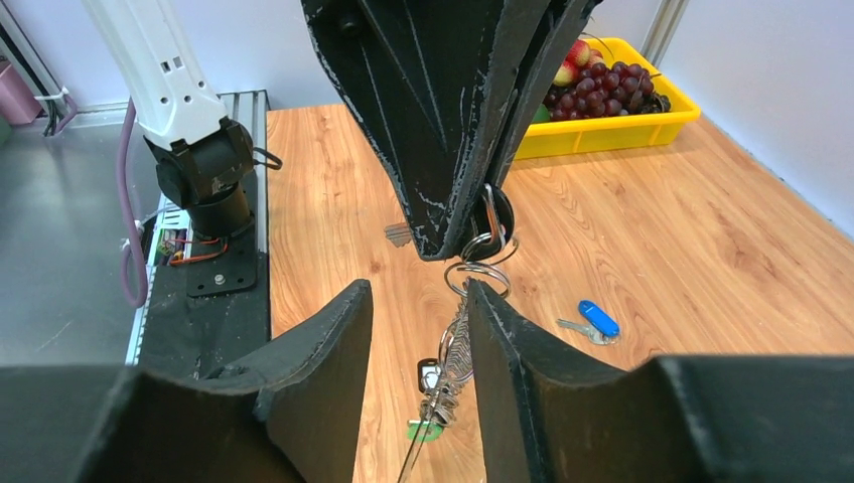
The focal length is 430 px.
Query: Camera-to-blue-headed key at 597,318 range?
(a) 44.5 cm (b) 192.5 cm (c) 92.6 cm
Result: a
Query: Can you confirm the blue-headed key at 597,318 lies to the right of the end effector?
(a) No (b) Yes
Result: b
